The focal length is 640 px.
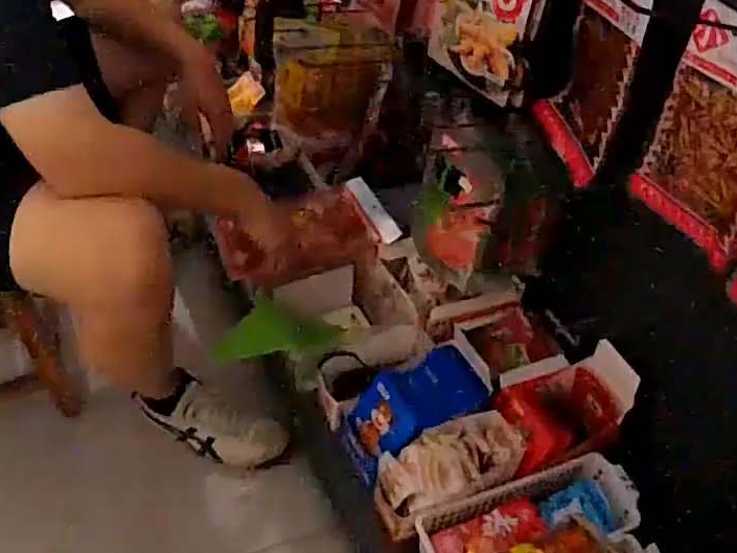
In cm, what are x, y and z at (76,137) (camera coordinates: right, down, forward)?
(-29.3, -14.6, 59.4)

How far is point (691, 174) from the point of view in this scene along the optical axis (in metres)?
0.60

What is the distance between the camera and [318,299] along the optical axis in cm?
105.0

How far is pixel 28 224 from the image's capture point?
24.04 inches

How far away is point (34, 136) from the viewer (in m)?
0.58

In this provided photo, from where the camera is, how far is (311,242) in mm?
1001

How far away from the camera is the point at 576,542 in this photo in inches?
24.51

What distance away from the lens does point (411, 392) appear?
2.732 ft

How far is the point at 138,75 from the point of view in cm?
95.1

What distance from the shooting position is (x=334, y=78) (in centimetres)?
110.5
